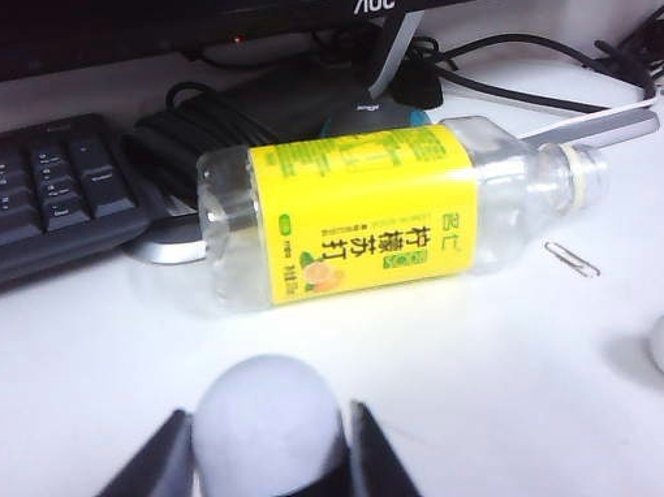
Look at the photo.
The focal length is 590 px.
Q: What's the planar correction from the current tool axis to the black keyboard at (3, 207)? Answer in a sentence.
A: Shift 0.137 m left and 0.056 m down.
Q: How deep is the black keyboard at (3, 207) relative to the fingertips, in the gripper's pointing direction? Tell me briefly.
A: Approx. 0.159 m.
